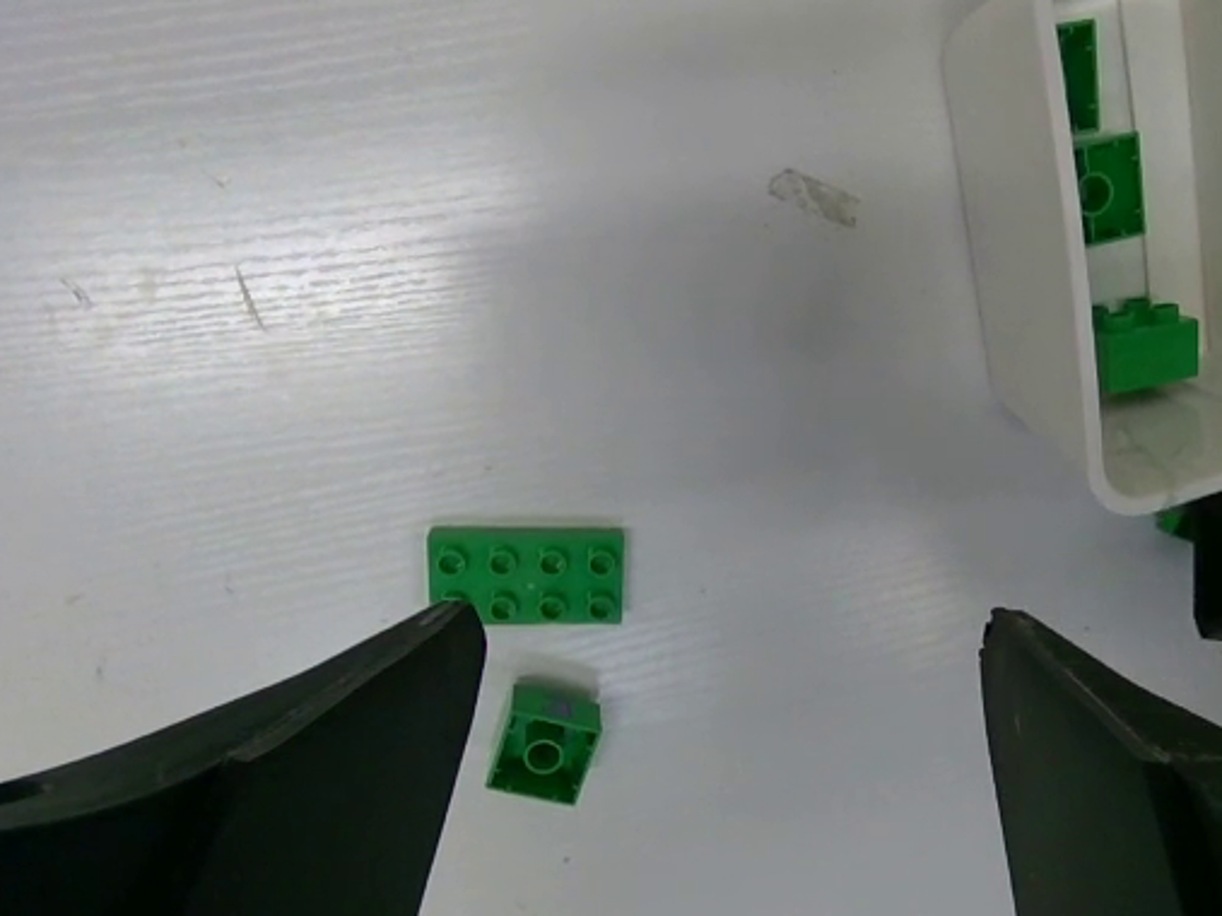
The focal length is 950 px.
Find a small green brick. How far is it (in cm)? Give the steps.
Position in the image: (521, 574)
Opposite edges: (430, 577), (623, 577)
Size in pixels = 623 - 430 = 193 px
Real size ≈ 6.2 cm
Distance = focal length * real size / size in pixels = 950 * 6.2 / 193 = 30.5 cm
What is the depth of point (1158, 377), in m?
0.305
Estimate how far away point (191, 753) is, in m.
0.087
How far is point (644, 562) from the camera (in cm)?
32.8
